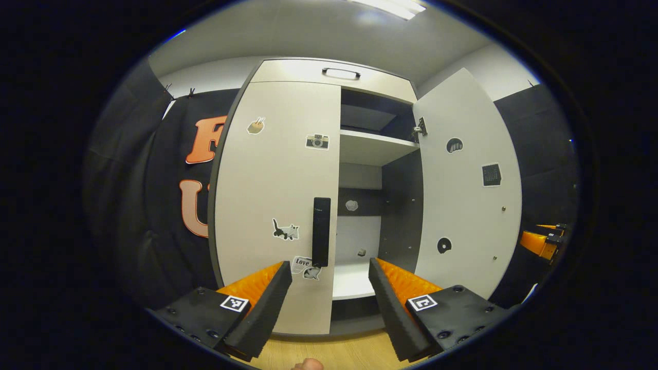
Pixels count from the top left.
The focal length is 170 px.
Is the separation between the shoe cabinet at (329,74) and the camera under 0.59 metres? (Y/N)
Y
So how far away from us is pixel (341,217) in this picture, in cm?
~64.8 centimetres
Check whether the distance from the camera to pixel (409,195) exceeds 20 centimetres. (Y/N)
Y
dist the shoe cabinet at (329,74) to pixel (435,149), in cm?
~37.9 centimetres
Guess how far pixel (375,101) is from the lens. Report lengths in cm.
~43.3 centimetres
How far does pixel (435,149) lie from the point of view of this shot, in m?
~0.338 metres
